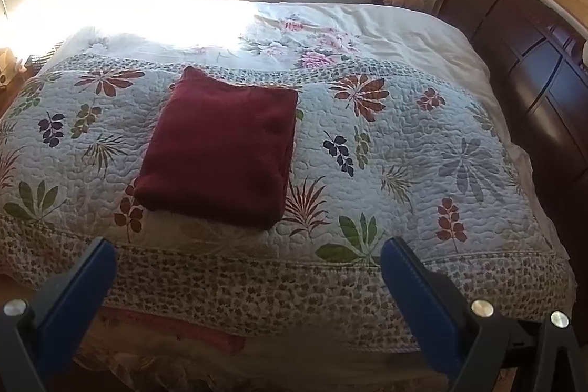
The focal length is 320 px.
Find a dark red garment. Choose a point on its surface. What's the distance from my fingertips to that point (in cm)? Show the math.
Where the fingertips would meet: at (249, 247), depth ≈ 12.9 cm
Dark red garment: at (216, 159), depth ≈ 48.9 cm
Forward = object depth - fingertip depth = 48.9 - 12.9 = 36.0 cm
Right of the fingertips ≈ -4.7 cm
Down from the fingertips ≈ -3.3 cm
Distance = sqrt(forward^2 + right^2 + down^2) = sqrt(36.0^2 + (-4.7)^2 + (-3.3)^2) = 36.5 cm
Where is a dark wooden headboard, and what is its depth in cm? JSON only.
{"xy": [476, 0], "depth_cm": 115.4}
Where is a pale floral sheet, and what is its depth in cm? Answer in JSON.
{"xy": [403, 145], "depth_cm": 66.7}
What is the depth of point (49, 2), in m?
2.025
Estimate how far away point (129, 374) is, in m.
0.676
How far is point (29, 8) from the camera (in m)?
2.075
